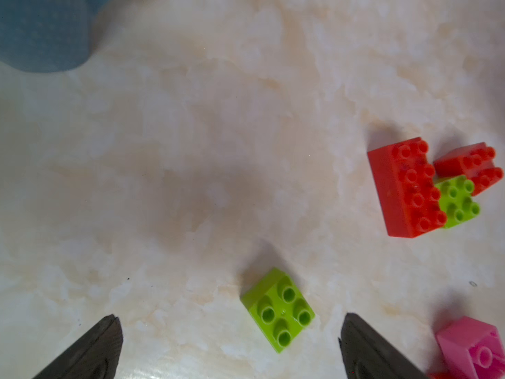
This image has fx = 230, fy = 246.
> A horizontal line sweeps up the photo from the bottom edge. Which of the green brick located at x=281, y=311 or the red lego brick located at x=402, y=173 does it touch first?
The green brick.
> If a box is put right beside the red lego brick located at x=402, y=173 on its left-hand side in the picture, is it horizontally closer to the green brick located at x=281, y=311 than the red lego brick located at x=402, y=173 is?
Yes.
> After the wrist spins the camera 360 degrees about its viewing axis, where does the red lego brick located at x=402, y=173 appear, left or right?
Right.
